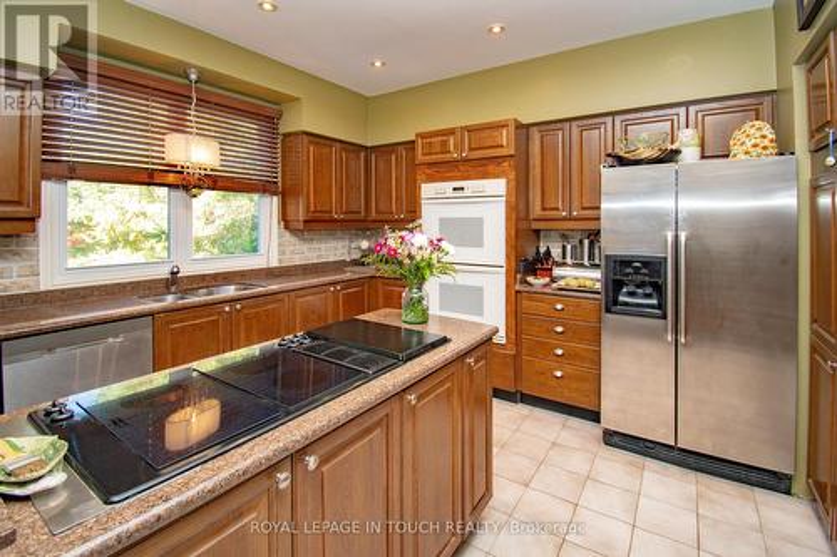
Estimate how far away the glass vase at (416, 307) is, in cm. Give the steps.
Edges: (415, 286), (415, 325)
Actual span ≈ 17.9 cm
Span in pixels = 325 − 286 = 39 px
Focal length ≈ 420 px
Depth = focal length × actual span ÷ span in pixels = 420 × 17.9 ÷ 39 = 192.8 cm
